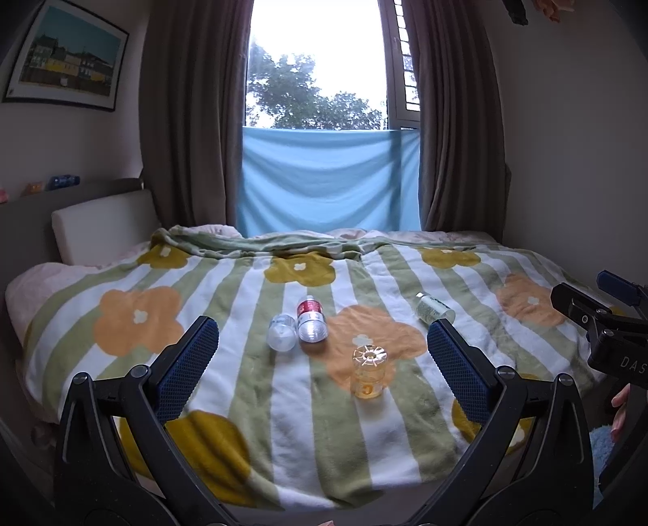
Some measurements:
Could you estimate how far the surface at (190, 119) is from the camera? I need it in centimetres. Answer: It's roughly 98.6 cm from the lens.
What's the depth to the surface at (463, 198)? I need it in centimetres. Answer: I'd estimate 125.3 cm.
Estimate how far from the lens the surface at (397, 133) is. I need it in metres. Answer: Its depth is about 1.306 m.
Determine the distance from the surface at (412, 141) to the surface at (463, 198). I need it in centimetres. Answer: approx 45.0 cm
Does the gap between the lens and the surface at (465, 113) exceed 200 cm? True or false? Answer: false
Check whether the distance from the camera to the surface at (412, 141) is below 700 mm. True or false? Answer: false
